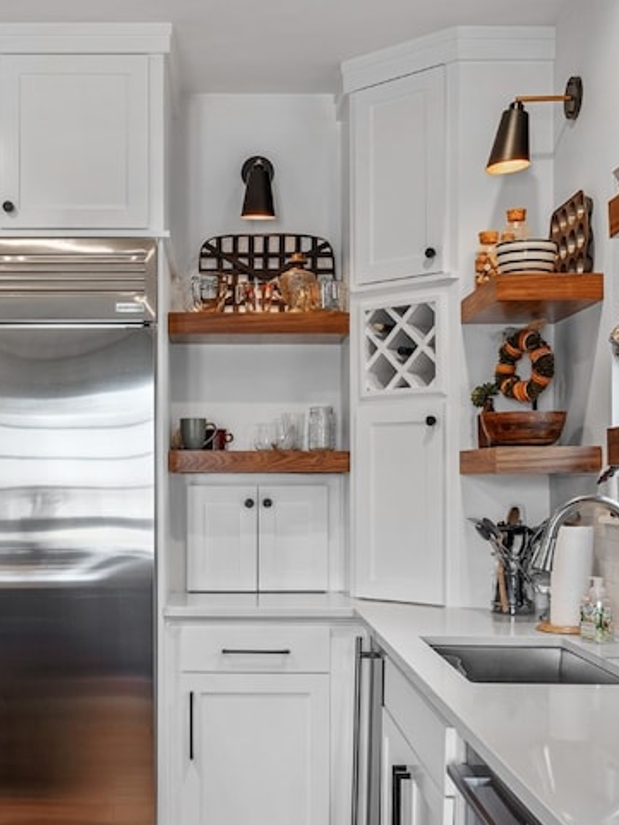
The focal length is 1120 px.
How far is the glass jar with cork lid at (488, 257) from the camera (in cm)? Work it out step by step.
Edge pixels: (488, 230), (484, 284)
Actual size ~ 16.9 cm
Apparent size = sqrt((488 - 484)**2 + (284 - 230)**2) = 54 px
Distance from the camera = focal length * actual size / apparent size = 1120 * 16.9 / 54 = 350.5 cm
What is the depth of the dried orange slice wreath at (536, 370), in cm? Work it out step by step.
Edge pixels: (525, 327), (525, 406)
Actual size ~ 24.7 cm
Apparent size = 406 - 327 = 79 px
Distance from the camera = focal length * actual size / apparent size = 1120 * 24.7 / 79 = 350.2 cm
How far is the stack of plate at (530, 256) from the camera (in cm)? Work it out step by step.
Edge pixels: (496, 257), (557, 255)
Actual size ~ 17.8 cm
Apparent size = sqrt((557 - 496)**2 + (257 - 255)**2) = 61 px
Distance from the camera = focal length * actual size / apparent size = 1120 * 17.8 / 61 = 326.8 cm
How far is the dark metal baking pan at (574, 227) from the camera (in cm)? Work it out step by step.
Edge pixels: (579, 191), (581, 274)
Actual size ~ 24.7 cm
Apparent size = sqrt((581 - 579)**2 + (274 - 191)**2) = 83 px
Distance from the camera = focal length * actual size / apparent size = 1120 * 24.7 / 83 = 333.3 cm
